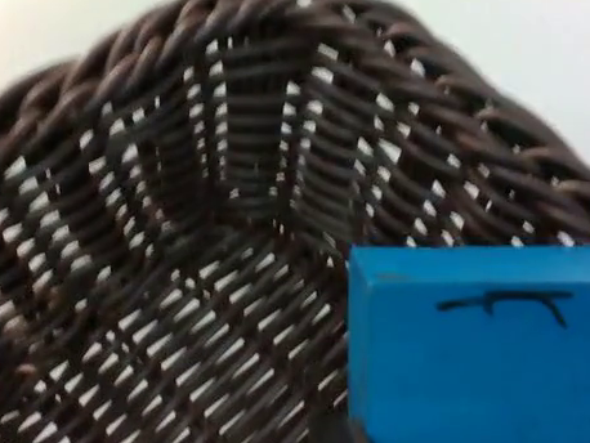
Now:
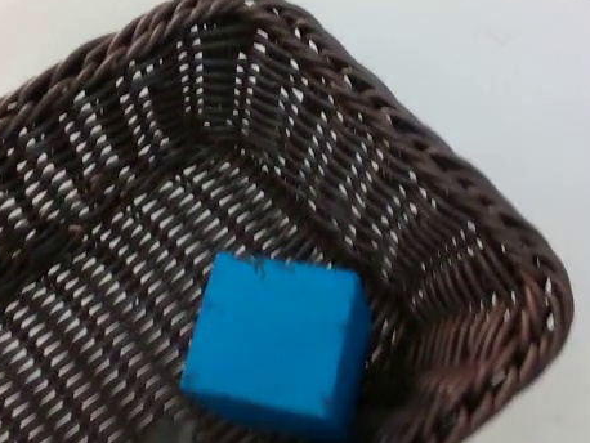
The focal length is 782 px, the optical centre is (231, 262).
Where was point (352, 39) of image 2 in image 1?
hidden
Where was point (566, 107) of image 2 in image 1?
out of view
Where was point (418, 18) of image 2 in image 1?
[508, 19]
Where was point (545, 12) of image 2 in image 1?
out of view
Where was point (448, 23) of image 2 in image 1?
[549, 25]
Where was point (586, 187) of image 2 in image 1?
out of view
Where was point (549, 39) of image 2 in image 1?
out of view
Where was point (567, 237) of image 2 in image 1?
out of view
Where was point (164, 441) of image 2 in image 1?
on the gripper
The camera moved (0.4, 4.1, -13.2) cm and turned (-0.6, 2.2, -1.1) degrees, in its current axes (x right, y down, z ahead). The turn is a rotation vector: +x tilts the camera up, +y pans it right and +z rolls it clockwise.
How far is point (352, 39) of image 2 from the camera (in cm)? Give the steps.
Same point in image 1: hidden, so can't triangulate
Depth by eye ≈ 57.4 cm
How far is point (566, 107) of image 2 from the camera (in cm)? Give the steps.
Same point in image 1: out of view, so can't triangulate
Depth by eye ≈ 55.4 cm
